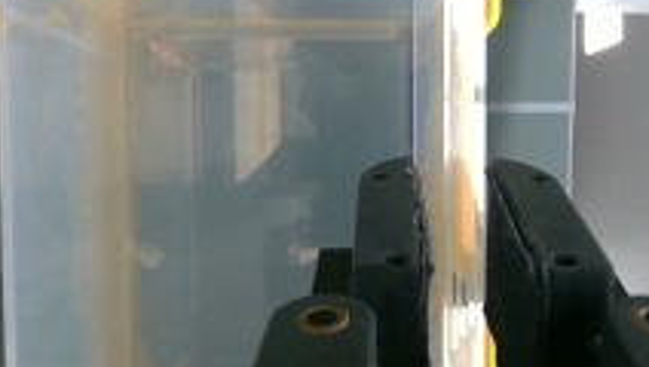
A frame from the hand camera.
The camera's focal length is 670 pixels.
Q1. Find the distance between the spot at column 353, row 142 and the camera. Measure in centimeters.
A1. 13.4 cm

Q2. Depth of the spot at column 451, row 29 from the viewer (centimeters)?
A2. 9.0 cm

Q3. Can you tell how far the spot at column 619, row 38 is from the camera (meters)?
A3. 2.245 m

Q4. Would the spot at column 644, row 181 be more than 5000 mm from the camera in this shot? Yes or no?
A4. no

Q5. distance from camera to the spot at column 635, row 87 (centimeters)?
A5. 221.3 cm

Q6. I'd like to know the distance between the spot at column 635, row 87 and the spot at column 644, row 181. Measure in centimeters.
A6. 33.4 cm

